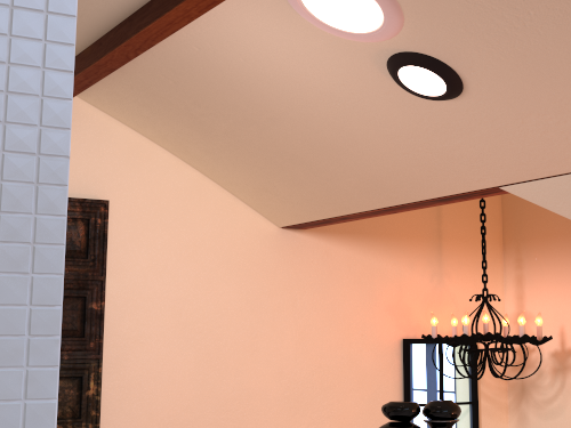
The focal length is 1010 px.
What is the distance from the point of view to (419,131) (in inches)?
129

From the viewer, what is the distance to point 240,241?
15.0 feet

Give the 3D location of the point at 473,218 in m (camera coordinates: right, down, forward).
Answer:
(0.98, 0.02, 5.24)

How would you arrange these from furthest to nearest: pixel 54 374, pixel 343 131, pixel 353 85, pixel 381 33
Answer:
pixel 343 131
pixel 353 85
pixel 381 33
pixel 54 374

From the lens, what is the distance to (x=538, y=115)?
9.45 feet

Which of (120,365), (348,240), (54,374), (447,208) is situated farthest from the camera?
(447,208)

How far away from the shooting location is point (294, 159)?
12.9 feet

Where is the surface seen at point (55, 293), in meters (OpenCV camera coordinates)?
(-0.14, 0.05, 0.61)

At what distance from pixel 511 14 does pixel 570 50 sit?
183 mm

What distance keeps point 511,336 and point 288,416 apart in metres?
1.16

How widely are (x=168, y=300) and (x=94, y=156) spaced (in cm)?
69

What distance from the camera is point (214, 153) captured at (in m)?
4.24

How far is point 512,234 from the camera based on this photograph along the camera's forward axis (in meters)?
5.26

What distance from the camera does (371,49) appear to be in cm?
296

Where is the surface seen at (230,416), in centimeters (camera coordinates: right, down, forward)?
(-24, 88, 445)

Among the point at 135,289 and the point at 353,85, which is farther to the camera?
the point at 135,289

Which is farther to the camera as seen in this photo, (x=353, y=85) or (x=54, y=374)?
(x=353, y=85)

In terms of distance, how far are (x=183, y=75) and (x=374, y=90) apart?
2.68 feet

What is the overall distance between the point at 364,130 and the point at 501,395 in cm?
229

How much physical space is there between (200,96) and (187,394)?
4.42 feet

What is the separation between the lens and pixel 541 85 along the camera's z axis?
2.74m

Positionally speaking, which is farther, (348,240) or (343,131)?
(348,240)

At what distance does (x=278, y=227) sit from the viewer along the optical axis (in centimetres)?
466
